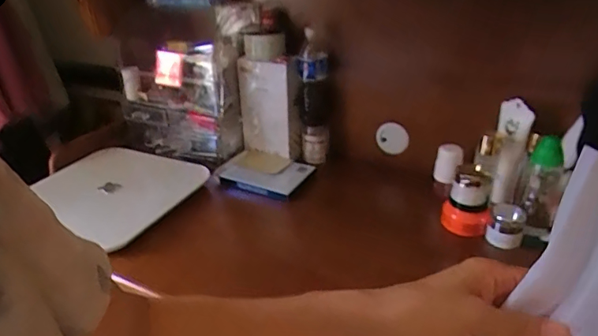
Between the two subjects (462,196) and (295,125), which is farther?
(295,125)

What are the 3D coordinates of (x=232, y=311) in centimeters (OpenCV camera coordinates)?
(-5.0, 10.8, 34.7)

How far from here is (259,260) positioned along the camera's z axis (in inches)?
40.43

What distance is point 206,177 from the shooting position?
1088 millimetres

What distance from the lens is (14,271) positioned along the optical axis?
232mm

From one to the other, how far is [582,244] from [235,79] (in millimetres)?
909

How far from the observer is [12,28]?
3.529 feet

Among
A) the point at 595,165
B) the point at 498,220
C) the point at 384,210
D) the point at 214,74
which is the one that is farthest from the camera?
the point at 384,210

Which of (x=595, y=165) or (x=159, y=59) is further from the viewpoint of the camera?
(x=159, y=59)

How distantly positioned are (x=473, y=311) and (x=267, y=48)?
2.818ft

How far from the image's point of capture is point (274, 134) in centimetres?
113.3

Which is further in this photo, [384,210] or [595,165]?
[384,210]

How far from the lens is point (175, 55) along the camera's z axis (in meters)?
1.127

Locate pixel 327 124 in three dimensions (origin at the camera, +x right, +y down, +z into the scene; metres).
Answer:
(0.070, -0.107, 1.124)

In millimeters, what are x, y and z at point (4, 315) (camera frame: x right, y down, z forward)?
(-143, 71, 224)

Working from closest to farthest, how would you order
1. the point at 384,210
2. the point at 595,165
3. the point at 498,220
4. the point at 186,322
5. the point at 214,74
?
1. the point at 595,165
2. the point at 186,322
3. the point at 498,220
4. the point at 214,74
5. the point at 384,210

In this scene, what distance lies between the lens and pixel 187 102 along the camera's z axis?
111.0 cm

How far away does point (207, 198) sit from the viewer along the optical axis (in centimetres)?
108.2

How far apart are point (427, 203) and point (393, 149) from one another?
168mm

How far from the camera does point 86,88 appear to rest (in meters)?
1.512

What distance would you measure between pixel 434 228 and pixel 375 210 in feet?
0.507

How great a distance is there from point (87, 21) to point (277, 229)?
2.277 feet
